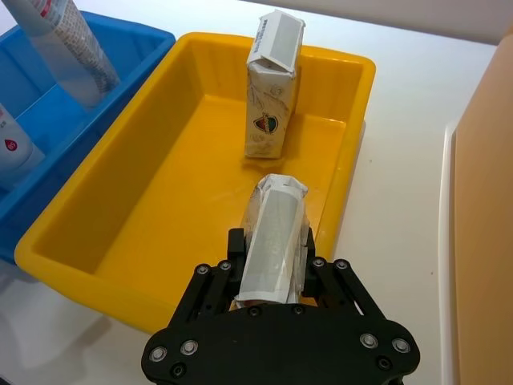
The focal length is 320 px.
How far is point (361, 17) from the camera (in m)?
0.400
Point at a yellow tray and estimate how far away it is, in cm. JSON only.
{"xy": [147, 210], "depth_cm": 27.0}
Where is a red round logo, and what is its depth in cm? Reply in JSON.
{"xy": [11, 144], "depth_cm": 25.9}
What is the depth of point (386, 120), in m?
0.313
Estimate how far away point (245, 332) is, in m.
0.108
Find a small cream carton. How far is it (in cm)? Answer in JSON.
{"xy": [276, 44], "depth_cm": 21.4}
